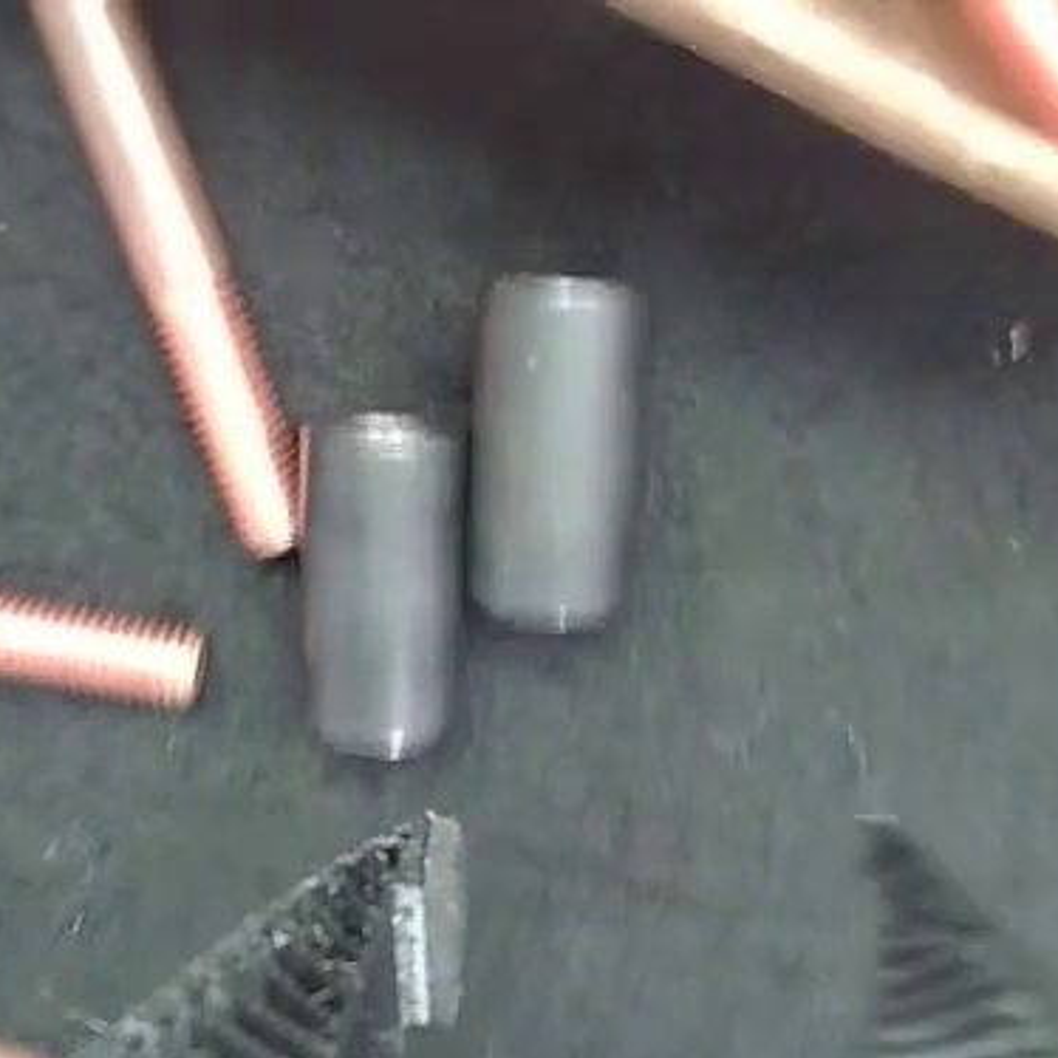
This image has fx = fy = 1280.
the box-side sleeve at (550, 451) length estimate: 40 mm.
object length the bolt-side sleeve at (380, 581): 40 mm.
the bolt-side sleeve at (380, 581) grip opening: 18 mm.
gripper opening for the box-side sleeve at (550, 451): 19 mm.
